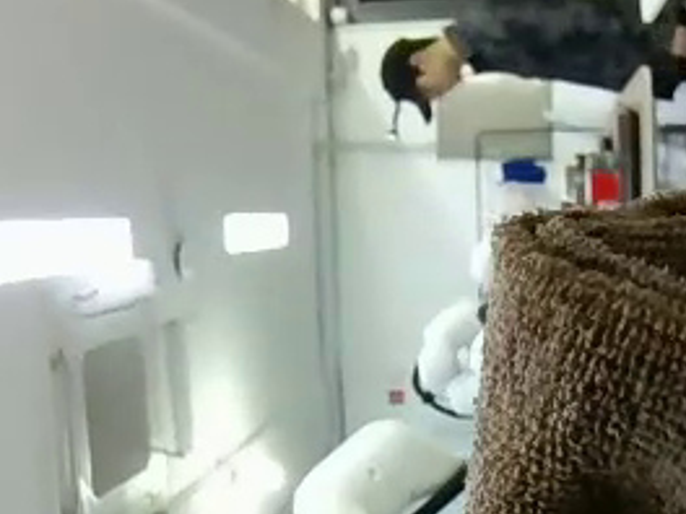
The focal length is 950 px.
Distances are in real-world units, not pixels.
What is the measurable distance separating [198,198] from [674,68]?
236.2 cm

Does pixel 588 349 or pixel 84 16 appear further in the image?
pixel 84 16

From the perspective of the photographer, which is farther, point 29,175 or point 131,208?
point 131,208

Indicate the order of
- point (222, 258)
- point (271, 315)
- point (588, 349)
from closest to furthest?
point (588, 349) < point (222, 258) < point (271, 315)

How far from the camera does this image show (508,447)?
0.397 ft

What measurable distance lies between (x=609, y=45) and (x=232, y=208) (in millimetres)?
2525

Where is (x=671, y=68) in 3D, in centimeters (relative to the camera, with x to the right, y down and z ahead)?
(80.2, -47.8, 222.0)

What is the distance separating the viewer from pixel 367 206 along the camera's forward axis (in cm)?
618.0

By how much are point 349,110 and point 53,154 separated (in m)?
3.51

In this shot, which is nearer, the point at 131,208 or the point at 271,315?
the point at 131,208

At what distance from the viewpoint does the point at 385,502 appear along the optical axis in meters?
1.03

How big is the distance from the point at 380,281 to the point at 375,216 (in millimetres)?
425

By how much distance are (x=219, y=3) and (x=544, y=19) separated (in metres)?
2.40

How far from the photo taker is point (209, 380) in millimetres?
4057

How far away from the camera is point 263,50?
5.09 meters

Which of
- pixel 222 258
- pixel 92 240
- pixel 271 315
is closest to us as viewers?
pixel 92 240

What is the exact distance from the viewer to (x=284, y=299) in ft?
17.07

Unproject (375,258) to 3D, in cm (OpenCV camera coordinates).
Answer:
(21.1, 0.4, 616.4)

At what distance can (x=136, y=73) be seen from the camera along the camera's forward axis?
3547 millimetres

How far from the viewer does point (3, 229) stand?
8.560 feet

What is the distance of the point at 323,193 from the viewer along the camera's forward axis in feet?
20.11

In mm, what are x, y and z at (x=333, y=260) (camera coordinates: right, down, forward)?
(-59, 21, 6127)

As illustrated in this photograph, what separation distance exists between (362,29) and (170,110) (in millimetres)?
2756
